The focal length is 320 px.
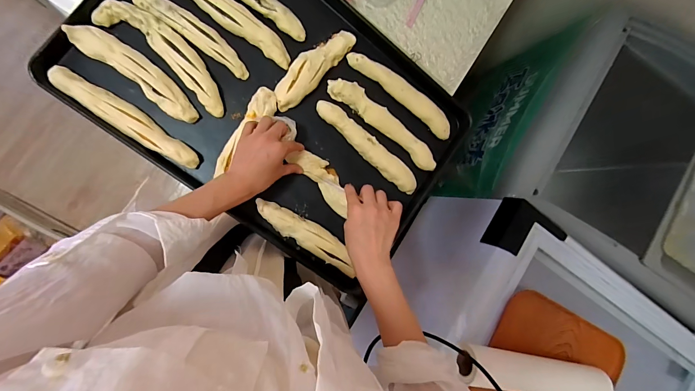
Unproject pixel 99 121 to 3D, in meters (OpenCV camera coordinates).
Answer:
(-0.373, -0.111, 0.476)

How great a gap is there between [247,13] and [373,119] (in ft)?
0.87

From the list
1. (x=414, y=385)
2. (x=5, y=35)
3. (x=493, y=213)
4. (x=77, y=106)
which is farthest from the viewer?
(x=5, y=35)

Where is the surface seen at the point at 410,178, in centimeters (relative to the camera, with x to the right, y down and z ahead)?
(11.5, -3.1, 57.6)

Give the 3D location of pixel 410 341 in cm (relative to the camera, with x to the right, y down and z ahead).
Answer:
(7.4, 17.1, 37.1)

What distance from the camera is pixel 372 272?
0.41 m

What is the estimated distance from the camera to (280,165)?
475 millimetres

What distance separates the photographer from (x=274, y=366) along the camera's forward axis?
23.1 cm

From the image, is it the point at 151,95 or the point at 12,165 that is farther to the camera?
the point at 12,165

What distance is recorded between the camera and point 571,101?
0.73m

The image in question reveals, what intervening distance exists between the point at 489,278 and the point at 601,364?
0.32m

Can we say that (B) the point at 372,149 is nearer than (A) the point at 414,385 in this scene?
No

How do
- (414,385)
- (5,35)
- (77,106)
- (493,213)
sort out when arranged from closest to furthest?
1. (414,385)
2. (77,106)
3. (493,213)
4. (5,35)

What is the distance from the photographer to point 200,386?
0.585 ft

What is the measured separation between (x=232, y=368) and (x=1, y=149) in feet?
4.96

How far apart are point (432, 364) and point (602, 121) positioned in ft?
3.54

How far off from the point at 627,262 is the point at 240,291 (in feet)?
2.65

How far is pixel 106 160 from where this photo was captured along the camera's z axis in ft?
4.06

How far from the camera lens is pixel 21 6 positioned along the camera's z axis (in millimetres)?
1124

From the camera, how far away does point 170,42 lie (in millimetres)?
489

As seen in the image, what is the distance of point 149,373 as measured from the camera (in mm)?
165

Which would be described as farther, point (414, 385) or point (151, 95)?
point (151, 95)

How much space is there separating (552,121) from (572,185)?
1.926 feet
